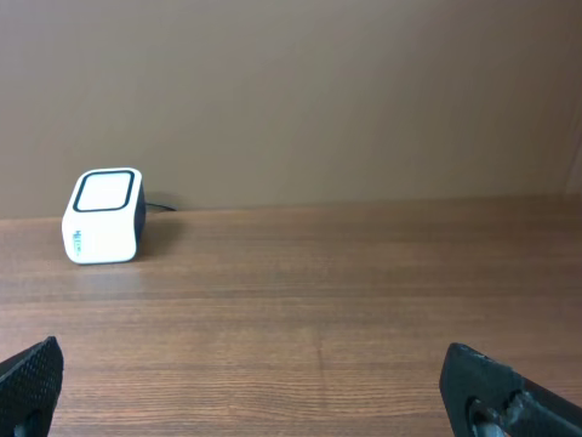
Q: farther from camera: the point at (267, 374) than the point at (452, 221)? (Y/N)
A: N
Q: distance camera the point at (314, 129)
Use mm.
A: 591
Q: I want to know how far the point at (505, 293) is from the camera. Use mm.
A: 434
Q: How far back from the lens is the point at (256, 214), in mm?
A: 606
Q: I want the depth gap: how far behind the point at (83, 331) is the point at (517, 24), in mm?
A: 196
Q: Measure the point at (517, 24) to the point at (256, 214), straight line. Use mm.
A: 443
